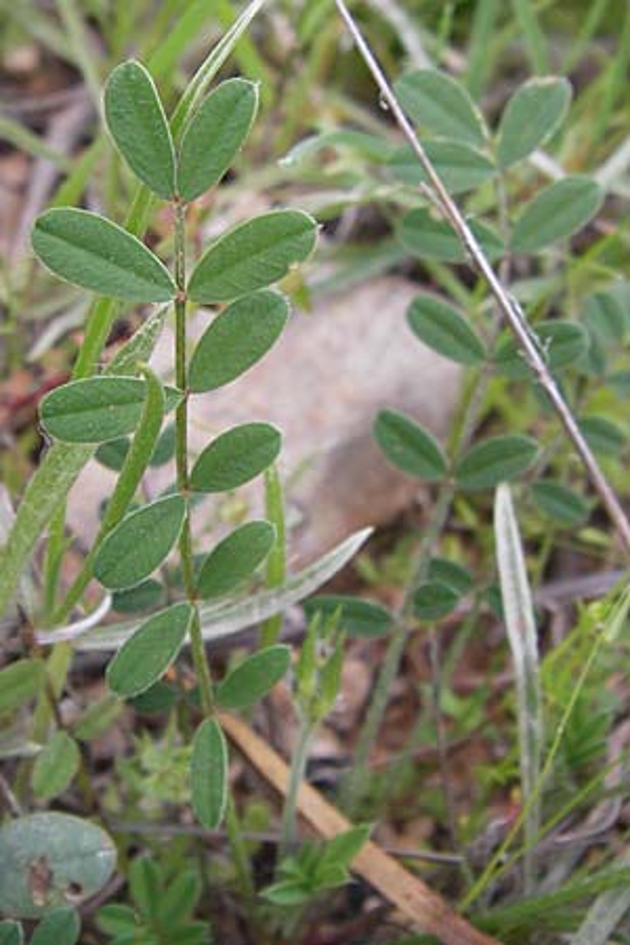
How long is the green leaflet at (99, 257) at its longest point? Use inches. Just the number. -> 0.5
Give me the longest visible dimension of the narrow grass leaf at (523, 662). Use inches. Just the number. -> 1.7
